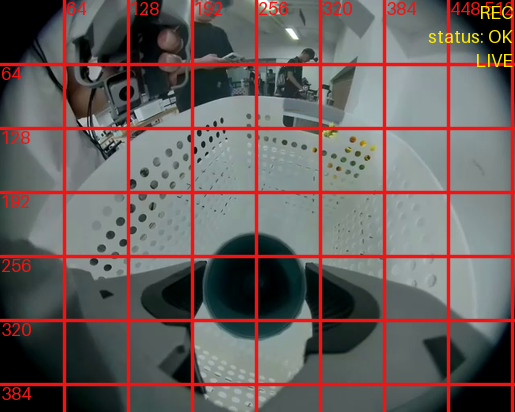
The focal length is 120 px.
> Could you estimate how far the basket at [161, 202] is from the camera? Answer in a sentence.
It's roughly 114 millimetres from the lens.
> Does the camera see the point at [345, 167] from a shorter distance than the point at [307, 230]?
yes
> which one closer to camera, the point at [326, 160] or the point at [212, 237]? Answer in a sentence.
That's the point at [326, 160].
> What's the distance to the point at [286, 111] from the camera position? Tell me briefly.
141 millimetres or so.
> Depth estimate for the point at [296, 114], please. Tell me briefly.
Somewhere near 138 millimetres.
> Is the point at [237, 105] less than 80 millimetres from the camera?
no
